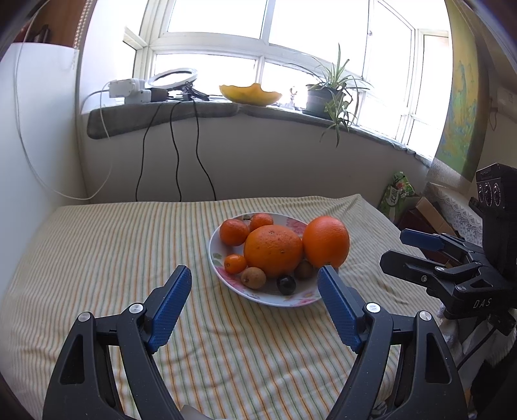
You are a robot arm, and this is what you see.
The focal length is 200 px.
**Question:** What is the depth of the brown kiwi-like fruit located at <252, 277> relative to the yellow bowl located at <250, 95>, as seen from the camera: closer or farther?
**Answer:** closer

**Question:** If the robot picked up the white floral plate located at <306, 295> and set it down at the yellow bowl located at <250, 95>, would the object move farther from the camera or closer to the camera?
**Answer:** farther

**Question:** is the white floral plate located at <306, 295> down or up from the yellow bowl located at <250, 95> in the frame
**Answer:** down

**Question:** Is the width of the brown kiwi-like fruit located at <252, 277> smaller than 4.6 centimetres? Yes or no?
**Answer:** yes

**Question:** On screen, relative to the yellow bowl located at <250, 95>, is the brown kiwi-like fruit located at <252, 277> up or down?
**Answer:** down

